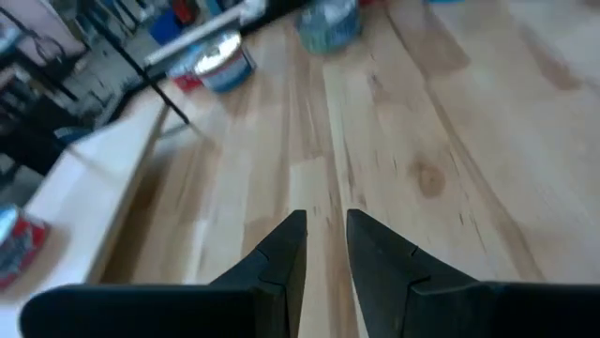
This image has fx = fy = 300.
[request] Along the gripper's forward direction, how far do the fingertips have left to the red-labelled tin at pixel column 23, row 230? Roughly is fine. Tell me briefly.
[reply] Roughly 0.16 m.
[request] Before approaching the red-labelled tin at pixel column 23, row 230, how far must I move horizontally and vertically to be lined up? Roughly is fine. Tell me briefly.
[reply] 0.28 m to the left and 0.10 m down.
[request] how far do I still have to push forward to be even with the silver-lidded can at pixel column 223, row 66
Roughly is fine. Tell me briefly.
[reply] 0.34 m ahead.
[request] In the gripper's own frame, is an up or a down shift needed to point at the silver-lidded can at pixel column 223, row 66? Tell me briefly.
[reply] Shift up.
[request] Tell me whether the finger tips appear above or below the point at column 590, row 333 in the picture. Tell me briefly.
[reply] The finger tips appear above the point at column 590, row 333 in the picture.
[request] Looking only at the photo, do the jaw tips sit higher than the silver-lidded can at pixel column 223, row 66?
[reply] No.
